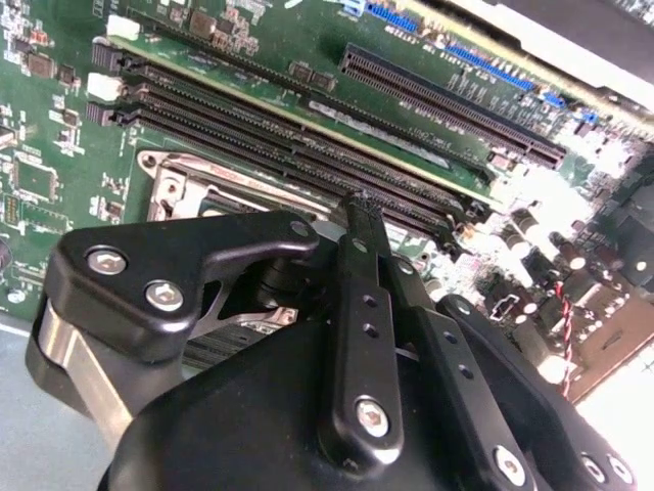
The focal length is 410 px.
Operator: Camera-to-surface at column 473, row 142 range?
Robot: About 6 inches.
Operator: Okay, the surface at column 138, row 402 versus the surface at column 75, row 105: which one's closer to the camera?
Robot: The surface at column 138, row 402.
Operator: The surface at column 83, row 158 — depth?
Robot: About 7 inches.
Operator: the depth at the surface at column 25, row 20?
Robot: About 6 inches.
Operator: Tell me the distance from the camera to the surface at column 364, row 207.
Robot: About 6 inches.
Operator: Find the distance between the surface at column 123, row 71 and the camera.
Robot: About 5 inches.
